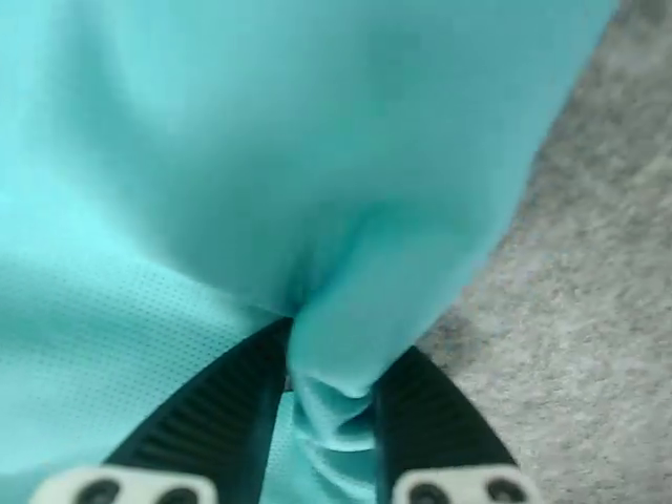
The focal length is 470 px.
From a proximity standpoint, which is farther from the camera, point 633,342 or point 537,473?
point 537,473

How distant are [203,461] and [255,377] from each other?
23mm

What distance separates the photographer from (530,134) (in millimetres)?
89

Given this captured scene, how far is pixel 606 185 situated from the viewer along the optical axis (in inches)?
4.01

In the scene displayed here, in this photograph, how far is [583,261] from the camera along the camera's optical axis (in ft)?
0.379

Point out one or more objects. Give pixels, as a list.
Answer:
- teal shirt (316,158)

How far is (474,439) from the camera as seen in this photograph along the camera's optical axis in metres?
0.088

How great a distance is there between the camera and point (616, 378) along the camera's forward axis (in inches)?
5.89

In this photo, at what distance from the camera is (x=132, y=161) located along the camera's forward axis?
93 millimetres

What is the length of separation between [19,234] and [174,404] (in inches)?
1.92

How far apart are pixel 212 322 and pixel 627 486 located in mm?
193

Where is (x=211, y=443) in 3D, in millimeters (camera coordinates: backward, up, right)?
(-87, -35, -25)

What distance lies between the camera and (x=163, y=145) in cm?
9.1

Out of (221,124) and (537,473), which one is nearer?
(221,124)

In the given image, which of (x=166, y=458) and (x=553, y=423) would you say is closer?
(x=166, y=458)

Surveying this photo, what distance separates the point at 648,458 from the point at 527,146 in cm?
16.5

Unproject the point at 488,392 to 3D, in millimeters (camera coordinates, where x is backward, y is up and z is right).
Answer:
(-144, -42, 43)

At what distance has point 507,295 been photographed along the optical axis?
119 mm
